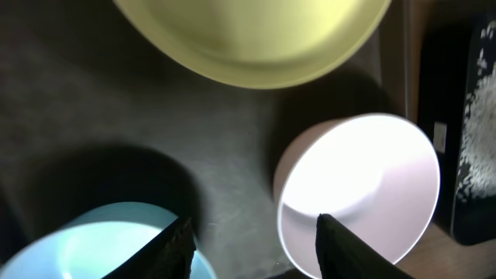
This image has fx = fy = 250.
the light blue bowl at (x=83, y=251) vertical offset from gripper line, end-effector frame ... down 7.3 cm
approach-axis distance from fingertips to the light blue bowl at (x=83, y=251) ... 5.0 cm
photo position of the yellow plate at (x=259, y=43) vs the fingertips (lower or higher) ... higher
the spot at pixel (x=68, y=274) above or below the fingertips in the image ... below
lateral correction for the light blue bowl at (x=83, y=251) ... left
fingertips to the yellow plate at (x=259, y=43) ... right 0.7 cm, up 5.6 cm, forward 11.0 cm
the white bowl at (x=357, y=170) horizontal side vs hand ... right
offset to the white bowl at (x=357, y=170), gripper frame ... right 8.8 cm, down 3.8 cm, forward 10.0 cm
